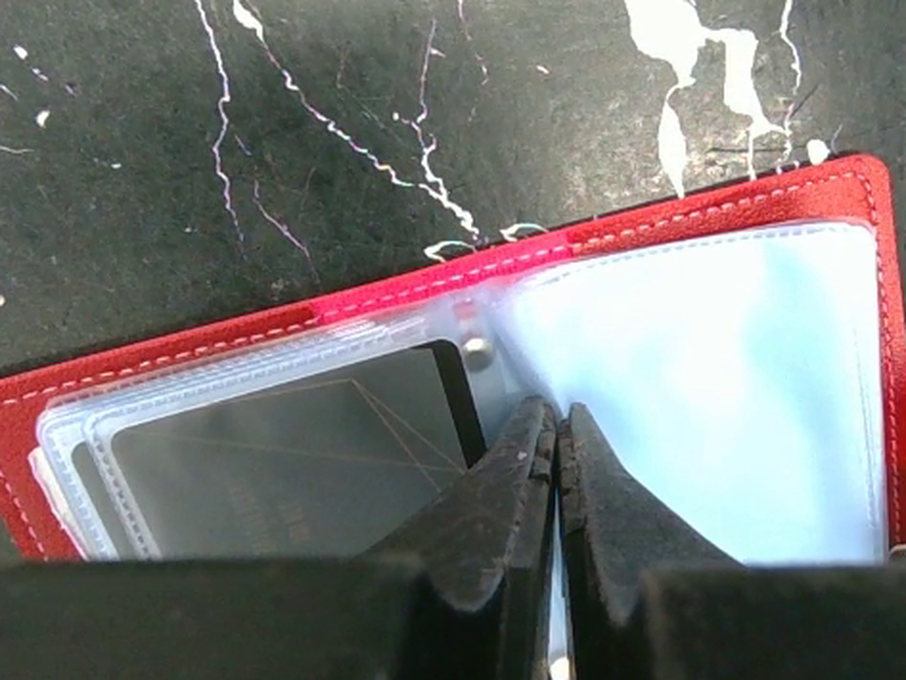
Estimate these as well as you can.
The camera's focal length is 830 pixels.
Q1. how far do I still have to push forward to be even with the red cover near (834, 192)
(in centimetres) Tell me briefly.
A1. Around 3.0 cm forward.

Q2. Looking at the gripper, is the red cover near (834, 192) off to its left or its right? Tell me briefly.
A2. Right, as far as I can tell.

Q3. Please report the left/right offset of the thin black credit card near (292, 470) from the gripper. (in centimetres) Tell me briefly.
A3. For the thin black credit card near (292, 470): 4.5 cm left.

